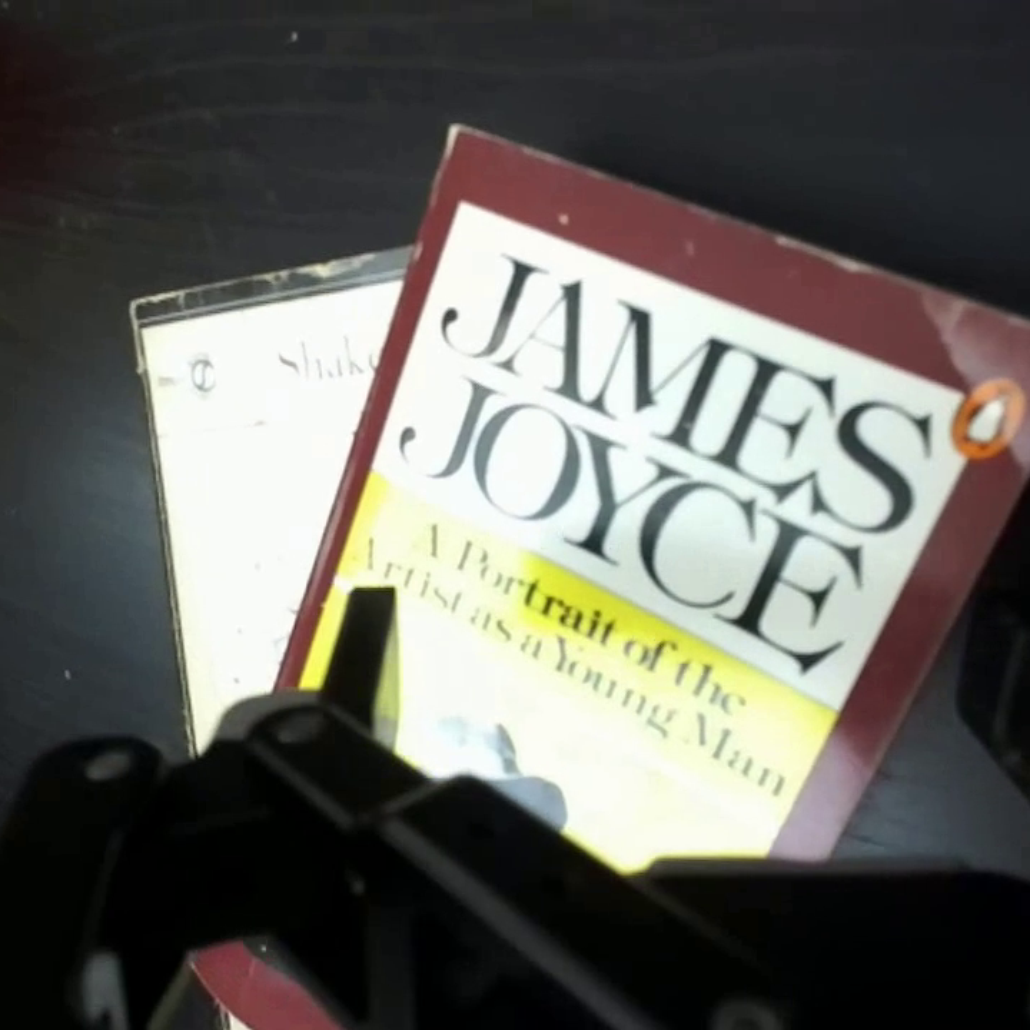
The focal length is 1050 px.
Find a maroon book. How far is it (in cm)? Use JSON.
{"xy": [704, 431], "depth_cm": 15.9}
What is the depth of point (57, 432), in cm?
27.2
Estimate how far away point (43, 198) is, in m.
0.264
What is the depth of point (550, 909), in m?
0.082
